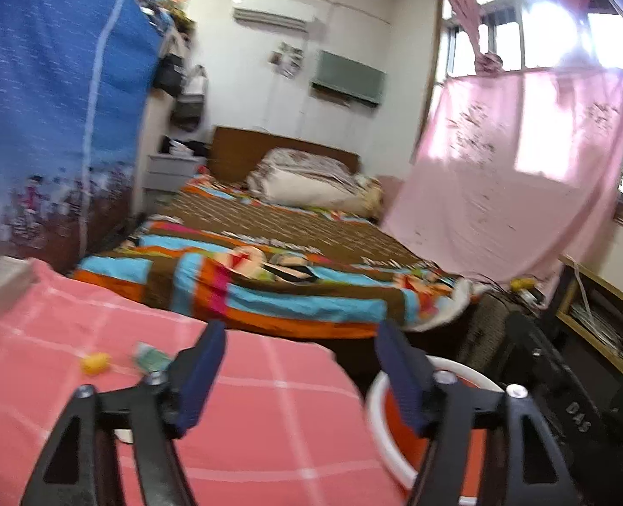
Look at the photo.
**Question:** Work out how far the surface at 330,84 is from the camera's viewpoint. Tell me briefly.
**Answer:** The camera is separated from the surface at 330,84 by 2.15 m.

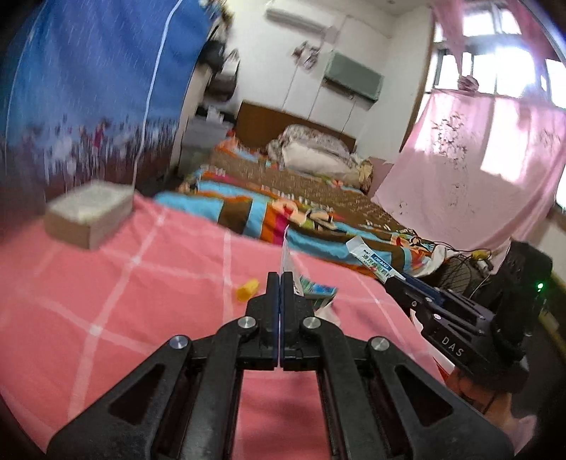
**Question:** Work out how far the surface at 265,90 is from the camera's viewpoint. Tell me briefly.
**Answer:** The camera is separated from the surface at 265,90 by 2.11 m.

